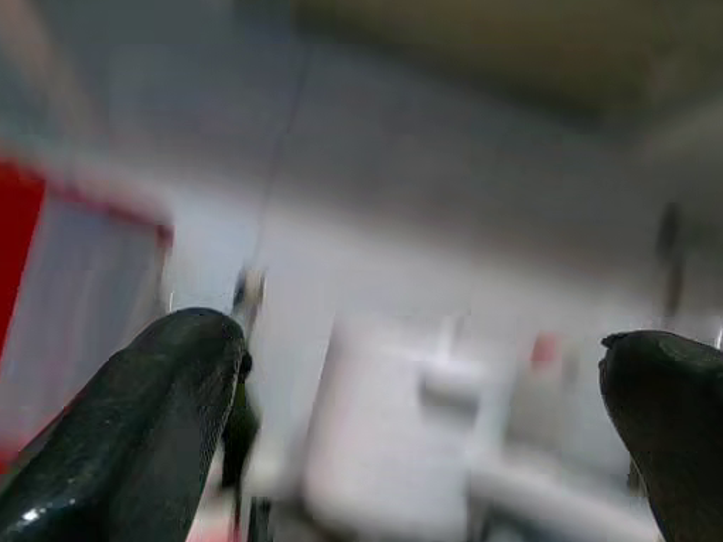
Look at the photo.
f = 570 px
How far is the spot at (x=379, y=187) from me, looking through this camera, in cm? 80.3 cm.
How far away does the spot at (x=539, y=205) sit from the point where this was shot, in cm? 83.4 cm.
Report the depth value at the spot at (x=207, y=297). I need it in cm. 71.6 cm.
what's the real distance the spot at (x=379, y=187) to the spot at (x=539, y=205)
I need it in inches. 9.4 in.
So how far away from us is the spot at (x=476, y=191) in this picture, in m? 0.825 m.
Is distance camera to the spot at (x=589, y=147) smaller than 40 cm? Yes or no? No.
